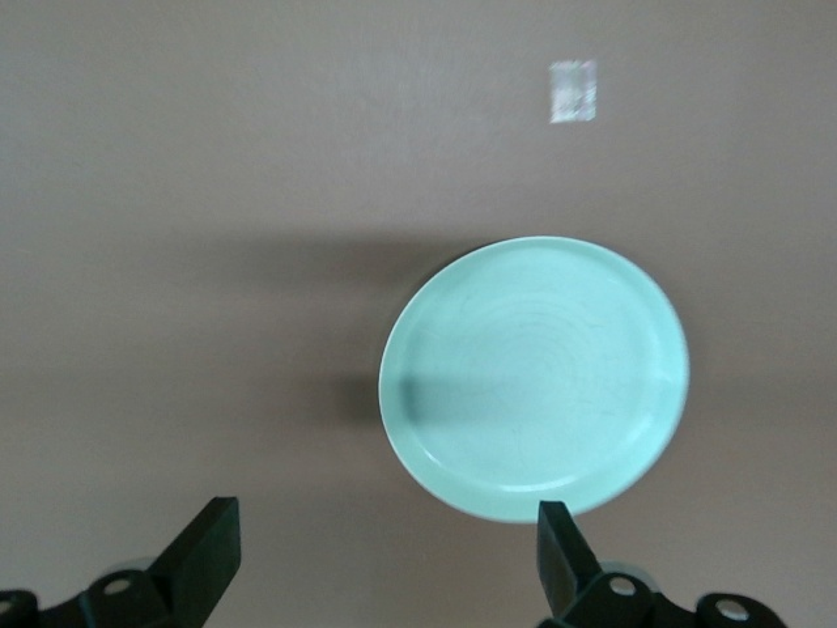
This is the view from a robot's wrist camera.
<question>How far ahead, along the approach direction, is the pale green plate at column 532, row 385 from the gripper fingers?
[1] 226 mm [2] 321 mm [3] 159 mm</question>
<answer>[3]</answer>
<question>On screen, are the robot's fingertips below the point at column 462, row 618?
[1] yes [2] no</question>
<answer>[2]</answer>
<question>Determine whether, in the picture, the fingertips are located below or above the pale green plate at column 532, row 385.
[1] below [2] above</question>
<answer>[1]</answer>
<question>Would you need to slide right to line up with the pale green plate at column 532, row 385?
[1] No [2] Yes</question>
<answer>[2]</answer>
